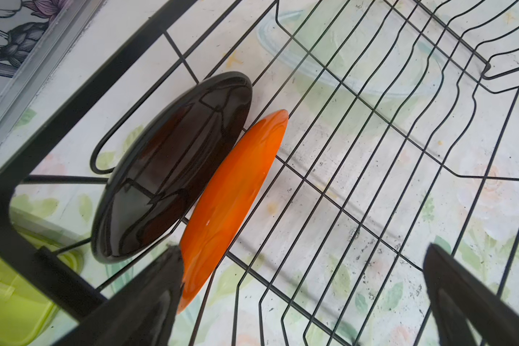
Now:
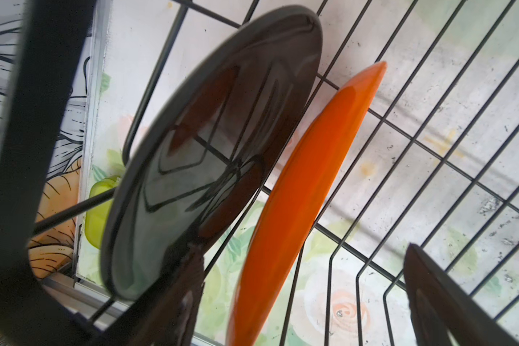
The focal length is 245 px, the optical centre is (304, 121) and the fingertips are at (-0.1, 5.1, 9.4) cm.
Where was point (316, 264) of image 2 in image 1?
[220, 307]
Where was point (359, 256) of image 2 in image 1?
[263, 281]
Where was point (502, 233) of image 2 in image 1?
[362, 255]
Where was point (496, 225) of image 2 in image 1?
[357, 248]
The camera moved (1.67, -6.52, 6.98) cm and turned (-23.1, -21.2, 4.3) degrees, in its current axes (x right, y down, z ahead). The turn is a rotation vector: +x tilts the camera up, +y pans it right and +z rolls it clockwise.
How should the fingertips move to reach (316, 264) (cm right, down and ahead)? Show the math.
Same point in image 1: (220, 307)
Lens distortion: small
Corrected for the turn = (220, 307) rotated by (23.1, 21.2, -4.3) degrees = (329, 179)
Disparity in y = 179 − 264 = -85 px
Pixels from centre = 179 − 121 = 58 px
Depth = (focal length × move down − pixels from centre × move ahead) / disparity = (245 × (-6.52) − 58 × 6.98) / (-85) = (-1597.4 − 404.84) / (-85) = -2002.24 / (-85) = 23.6 cm
Right of the camera ≈ 1.2 cm
Down from the camera ≈ 12.9 cm
Offset = (right, down, depth) − fingertips = (1.2, 12.9, 23.6) − (-0.1, 5.1, 9.4) = (1.3, 7.8, 14.2) cm
Would closing now pinch that exact spot? no
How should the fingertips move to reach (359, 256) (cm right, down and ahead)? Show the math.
Same point in image 1: (263, 281)
Lens distortion: small
Corrected for the turn = (263, 281) rotated by (23.1, 21.2, -4.3) degrees = (362, 164)
Disparity in y = 164 − 256 = -92 px
Pixels from centre = 164 − 121 = 43 px
Depth = (focal length × move down − pixels from centre × move ahead) / disparity = (245 × (-6.52) − 43 × 6.98) / (-92) = (-1597.4 − 300.14) / (-92) = -1897.54 / (-92) = 20.6 cm
Right of the camera ≈ 4.6 cm
Down from the camera ≈ 10.6 cm
Offset = (right, down, depth) − fingertips = (4.6, 10.6, 20.6) − (-0.1, 5.1, 9.4) = (4.7, 5.5, 11.2) cm
Would closing now pinch that exact spot? no
